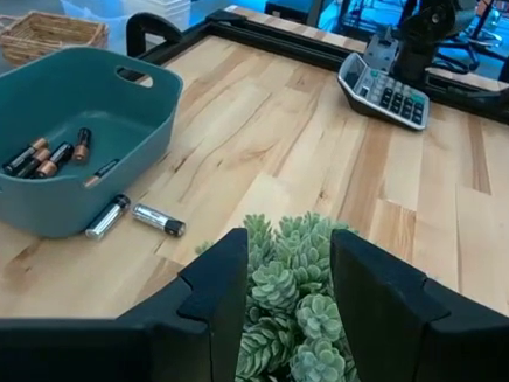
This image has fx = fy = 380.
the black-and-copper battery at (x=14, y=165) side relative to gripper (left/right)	left
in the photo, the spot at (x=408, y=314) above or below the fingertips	below
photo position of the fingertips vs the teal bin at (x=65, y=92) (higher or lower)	lower
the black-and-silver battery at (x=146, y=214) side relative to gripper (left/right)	left
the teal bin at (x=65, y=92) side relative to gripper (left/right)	left
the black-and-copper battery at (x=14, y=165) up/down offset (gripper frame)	down: 2.0 in
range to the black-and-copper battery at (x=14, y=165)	14.1 in
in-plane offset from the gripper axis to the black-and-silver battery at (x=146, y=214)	left: 4.4 in / down: 3.4 in
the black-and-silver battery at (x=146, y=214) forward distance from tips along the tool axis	8.3 in
